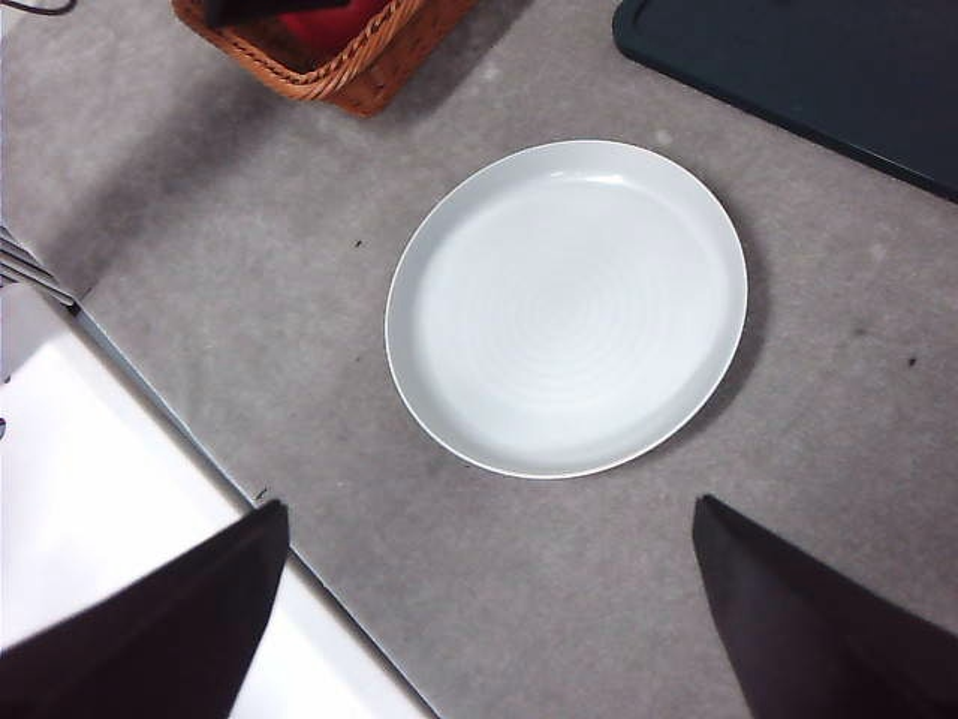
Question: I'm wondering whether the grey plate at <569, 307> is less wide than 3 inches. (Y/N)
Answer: N

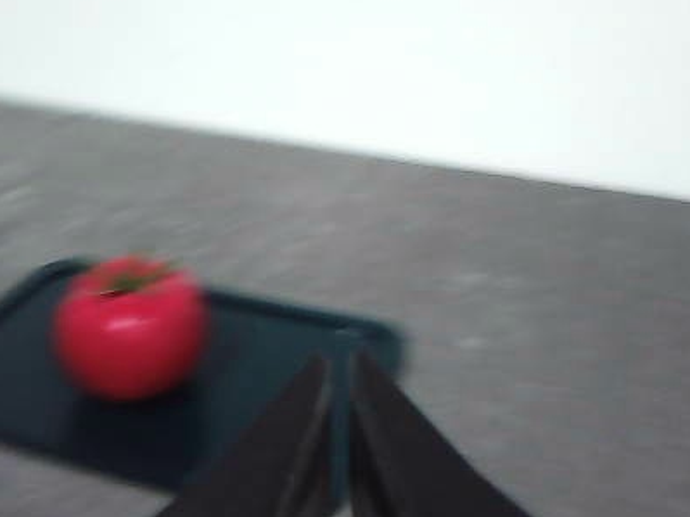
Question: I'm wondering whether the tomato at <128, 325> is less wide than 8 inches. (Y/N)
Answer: Y

